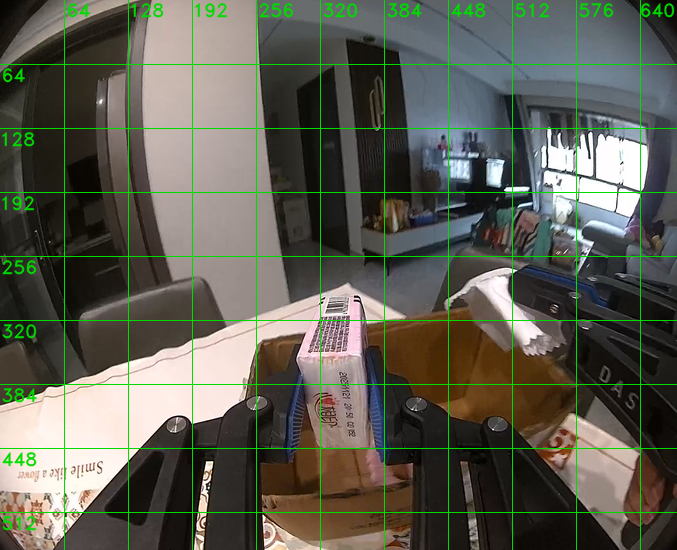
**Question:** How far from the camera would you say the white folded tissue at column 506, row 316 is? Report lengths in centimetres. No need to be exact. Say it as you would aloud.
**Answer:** Twelve centimetres.

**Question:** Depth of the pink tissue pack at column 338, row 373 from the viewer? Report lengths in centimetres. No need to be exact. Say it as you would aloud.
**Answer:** Nine centimetres.

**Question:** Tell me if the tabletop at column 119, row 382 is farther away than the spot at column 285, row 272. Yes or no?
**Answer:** No.

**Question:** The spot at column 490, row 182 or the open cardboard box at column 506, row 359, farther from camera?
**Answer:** The spot at column 490, row 182.

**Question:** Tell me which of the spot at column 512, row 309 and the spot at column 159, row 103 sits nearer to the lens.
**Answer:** The spot at column 512, row 309.

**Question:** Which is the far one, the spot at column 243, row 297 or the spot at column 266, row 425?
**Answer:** The spot at column 243, row 297.

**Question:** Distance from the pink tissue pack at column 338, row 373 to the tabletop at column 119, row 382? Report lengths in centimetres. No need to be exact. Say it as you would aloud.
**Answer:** Fifty-two centimetres.

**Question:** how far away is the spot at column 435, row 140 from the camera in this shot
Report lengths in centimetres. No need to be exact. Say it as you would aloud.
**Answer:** Two hundred seventy-four centimetres.

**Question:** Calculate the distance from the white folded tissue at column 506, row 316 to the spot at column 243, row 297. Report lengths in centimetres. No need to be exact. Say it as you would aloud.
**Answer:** One hundred thirty-nine centimetres.

